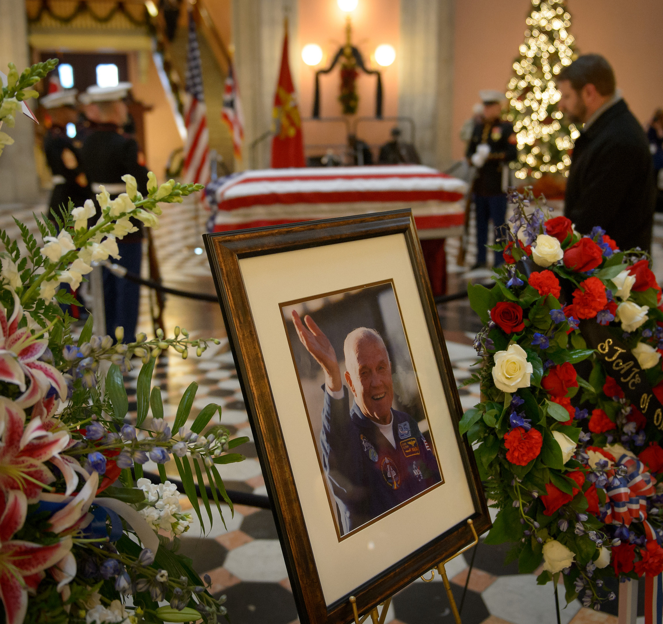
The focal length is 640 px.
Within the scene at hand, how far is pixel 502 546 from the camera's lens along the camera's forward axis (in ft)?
8.13

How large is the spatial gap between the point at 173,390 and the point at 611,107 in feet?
10.1

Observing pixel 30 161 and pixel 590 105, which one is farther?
pixel 30 161

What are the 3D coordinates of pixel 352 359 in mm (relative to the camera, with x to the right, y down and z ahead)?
(32, 75, 1007)

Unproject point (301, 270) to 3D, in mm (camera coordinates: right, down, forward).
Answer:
(-44, -61, 949)

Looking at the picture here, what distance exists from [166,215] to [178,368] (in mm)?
9351

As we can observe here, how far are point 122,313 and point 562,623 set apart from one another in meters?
3.65

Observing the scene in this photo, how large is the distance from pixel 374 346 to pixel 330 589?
37 cm

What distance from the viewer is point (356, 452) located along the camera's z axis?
964 millimetres

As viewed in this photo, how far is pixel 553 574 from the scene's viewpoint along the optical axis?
1.32 m

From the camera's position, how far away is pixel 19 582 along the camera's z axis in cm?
58

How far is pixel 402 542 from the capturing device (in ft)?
3.24

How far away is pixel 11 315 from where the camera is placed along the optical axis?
635 mm

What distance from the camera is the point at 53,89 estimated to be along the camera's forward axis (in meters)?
12.3

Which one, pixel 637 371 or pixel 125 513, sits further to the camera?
pixel 637 371

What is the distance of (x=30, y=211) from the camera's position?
47.1ft

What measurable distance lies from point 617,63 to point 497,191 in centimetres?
865

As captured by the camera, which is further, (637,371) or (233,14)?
(233,14)

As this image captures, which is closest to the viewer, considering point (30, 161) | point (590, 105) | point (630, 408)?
point (630, 408)

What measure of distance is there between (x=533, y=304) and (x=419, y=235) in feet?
15.5

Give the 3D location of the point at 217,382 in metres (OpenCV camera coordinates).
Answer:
(-0.81, 0.50, 4.55)

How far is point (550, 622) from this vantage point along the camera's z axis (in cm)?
196

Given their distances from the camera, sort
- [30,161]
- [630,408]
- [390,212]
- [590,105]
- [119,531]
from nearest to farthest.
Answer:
[119,531] < [390,212] < [630,408] < [590,105] < [30,161]
